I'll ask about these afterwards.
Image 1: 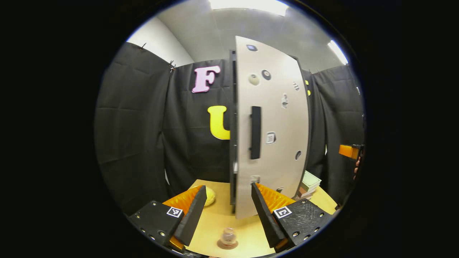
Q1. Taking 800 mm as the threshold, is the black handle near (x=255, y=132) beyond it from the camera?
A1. no

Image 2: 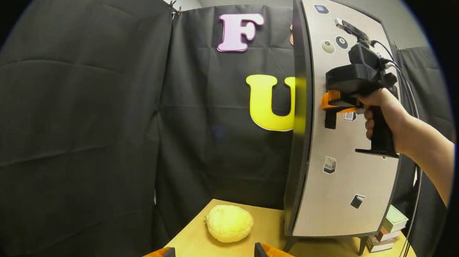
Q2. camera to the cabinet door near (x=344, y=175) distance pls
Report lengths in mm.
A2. 471 mm

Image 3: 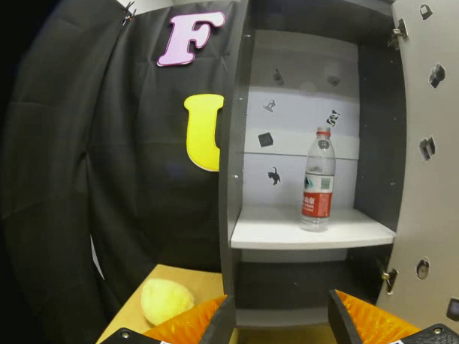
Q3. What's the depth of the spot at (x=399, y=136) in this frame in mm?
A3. 412 mm

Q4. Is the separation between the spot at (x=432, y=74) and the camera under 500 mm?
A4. yes

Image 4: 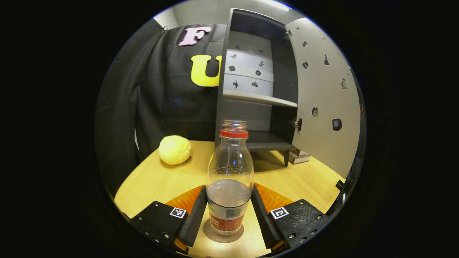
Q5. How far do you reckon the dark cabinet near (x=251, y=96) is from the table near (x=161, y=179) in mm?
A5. 477 mm

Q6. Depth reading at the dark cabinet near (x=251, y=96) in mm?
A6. 384 mm

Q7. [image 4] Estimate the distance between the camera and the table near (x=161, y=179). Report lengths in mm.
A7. 333 mm

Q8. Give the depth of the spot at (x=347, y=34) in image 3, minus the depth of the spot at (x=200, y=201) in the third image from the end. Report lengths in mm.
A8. -621 mm

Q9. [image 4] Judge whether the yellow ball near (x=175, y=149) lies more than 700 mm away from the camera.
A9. no

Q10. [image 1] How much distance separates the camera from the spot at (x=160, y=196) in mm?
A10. 938 mm

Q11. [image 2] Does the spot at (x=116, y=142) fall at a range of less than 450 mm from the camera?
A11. no

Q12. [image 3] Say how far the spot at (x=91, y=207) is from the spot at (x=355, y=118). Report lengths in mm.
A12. 1203 mm

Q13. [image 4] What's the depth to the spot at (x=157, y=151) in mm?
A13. 565 mm

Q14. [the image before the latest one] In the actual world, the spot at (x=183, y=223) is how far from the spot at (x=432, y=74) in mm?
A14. 950 mm

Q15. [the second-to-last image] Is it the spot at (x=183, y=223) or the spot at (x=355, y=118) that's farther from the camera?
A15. the spot at (x=183, y=223)

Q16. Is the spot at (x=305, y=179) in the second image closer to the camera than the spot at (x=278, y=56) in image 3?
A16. yes

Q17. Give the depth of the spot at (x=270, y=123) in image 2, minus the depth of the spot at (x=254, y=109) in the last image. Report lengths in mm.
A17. 310 mm

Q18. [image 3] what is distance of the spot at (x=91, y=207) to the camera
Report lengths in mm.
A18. 1035 mm

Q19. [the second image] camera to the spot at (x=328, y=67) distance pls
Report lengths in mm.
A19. 466 mm

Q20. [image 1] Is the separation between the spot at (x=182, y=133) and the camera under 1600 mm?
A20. yes

